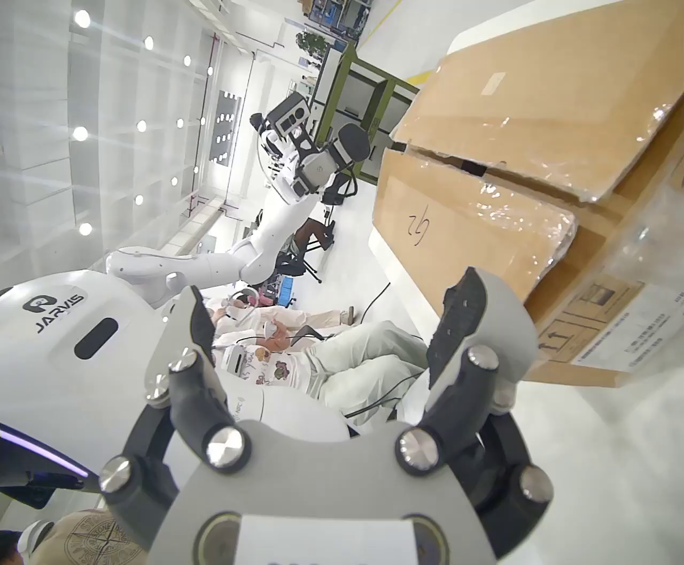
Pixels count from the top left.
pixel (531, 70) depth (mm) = 170
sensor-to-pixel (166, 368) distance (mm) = 81
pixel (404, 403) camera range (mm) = 873
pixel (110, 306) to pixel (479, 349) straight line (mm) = 457
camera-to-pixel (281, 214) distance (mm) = 583
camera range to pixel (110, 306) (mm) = 356
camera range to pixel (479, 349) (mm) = 73
